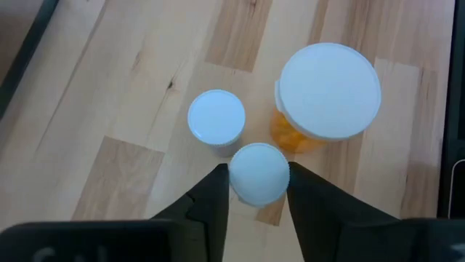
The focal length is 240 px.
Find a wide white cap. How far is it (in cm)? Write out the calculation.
Location: (328, 90)
Endpoints: (288, 61), (370, 122)
Apparent size = √((370 − 288)² + (122 − 61)²) = 102 px
Actual size ≈ 4.4 cm
Distance from the camera = focal length × actual size ÷ apparent size = 240 × 4.4 ÷ 102 = 10.4 cm
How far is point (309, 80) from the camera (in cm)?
10.3
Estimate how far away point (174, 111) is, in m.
0.17
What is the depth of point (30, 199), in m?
0.16
